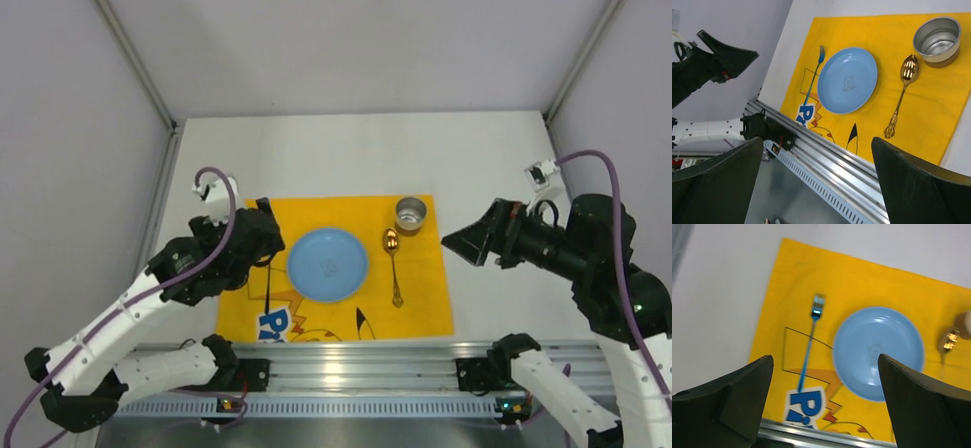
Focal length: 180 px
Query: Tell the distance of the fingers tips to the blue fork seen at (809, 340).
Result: 248 millimeters from the fingertips.
